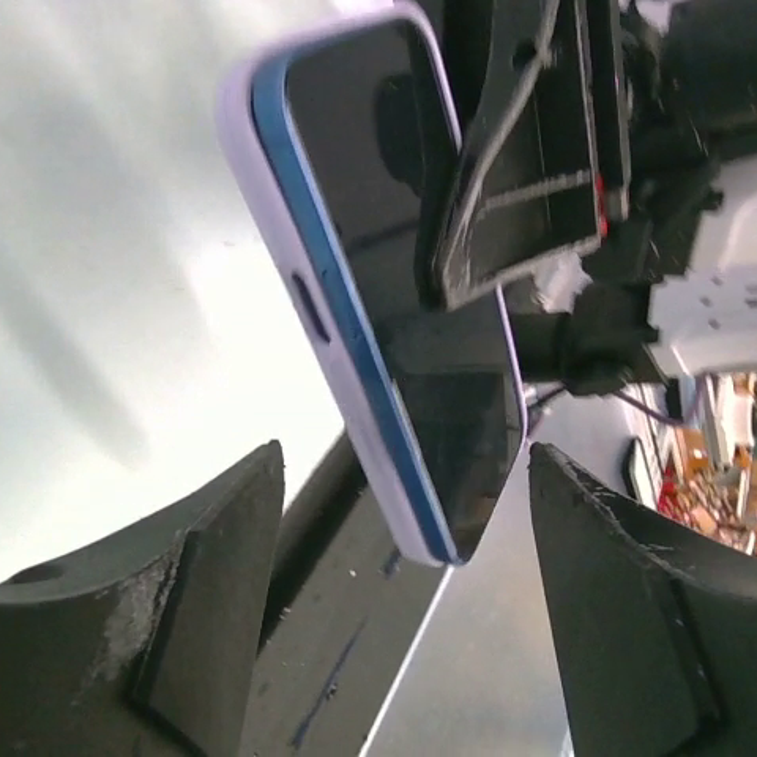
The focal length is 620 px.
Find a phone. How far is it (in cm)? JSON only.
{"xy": [339, 137], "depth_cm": 14.0}
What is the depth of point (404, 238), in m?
0.163
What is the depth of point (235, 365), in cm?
32.3
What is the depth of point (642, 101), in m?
0.266
